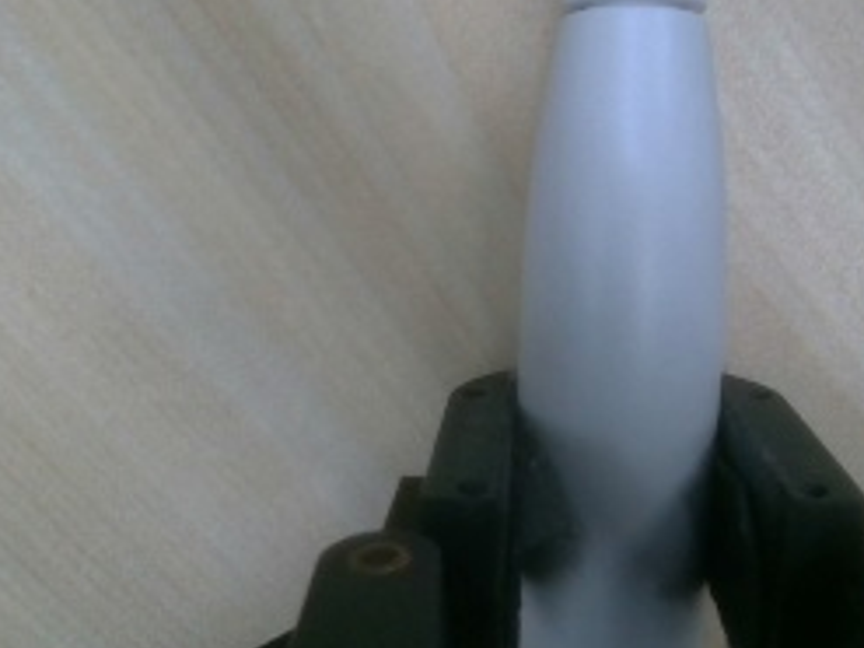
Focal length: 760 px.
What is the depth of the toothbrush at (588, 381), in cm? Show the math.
Actual span ≈ 2.2 cm
Edge pixels: (519, 381), (718, 382)
Span in the image = √((718 - 519)² + (382 - 381)²) = 199 px
Distance from the camera = focal length × actual span / span in the image = 760 × 2.2 / 199 = 8.4 cm
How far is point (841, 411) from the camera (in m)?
0.113
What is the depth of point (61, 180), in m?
0.102
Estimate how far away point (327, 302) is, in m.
0.108
